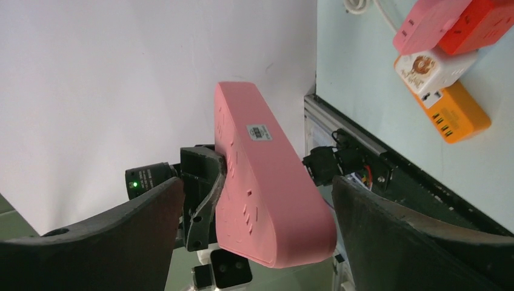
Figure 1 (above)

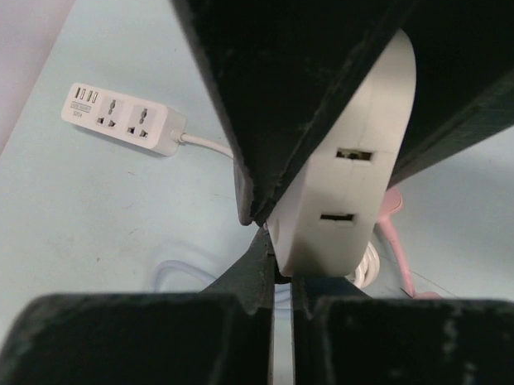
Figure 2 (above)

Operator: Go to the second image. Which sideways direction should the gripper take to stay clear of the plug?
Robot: left
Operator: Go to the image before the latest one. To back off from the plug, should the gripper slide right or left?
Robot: left
